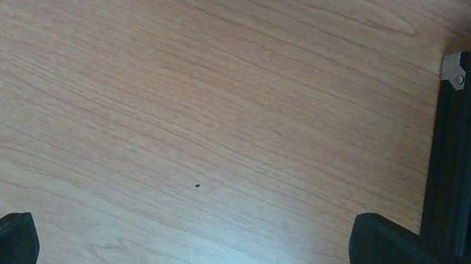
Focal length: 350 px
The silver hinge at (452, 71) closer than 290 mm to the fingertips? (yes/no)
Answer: Yes
